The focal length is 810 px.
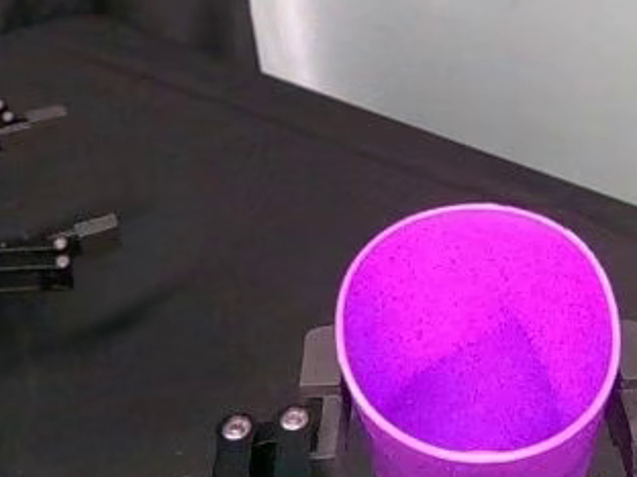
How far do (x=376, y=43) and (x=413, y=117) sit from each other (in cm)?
10.1

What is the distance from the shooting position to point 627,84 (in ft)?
2.442

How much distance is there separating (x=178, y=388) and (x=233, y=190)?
17.6 centimetres

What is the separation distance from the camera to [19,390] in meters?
0.436

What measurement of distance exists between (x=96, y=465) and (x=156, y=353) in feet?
0.231

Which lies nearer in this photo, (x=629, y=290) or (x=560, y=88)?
(x=629, y=290)

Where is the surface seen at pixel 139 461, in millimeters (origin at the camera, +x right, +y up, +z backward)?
(-81, -103, -390)

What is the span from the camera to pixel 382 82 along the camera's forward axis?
3.297 ft

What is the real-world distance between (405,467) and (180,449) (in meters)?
0.247

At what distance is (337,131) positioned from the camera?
60.9 centimetres

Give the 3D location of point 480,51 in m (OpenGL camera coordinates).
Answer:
(0.178, 0.206, -0.862)

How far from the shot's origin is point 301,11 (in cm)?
105.1

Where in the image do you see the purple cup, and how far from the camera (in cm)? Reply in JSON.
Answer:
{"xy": [476, 349], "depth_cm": 20.7}

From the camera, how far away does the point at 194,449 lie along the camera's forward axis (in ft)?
1.284

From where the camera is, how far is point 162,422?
40.6 cm

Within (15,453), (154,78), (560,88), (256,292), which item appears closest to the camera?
(15,453)

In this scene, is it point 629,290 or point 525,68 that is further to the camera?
point 525,68

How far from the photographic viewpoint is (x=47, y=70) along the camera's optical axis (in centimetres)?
75.0
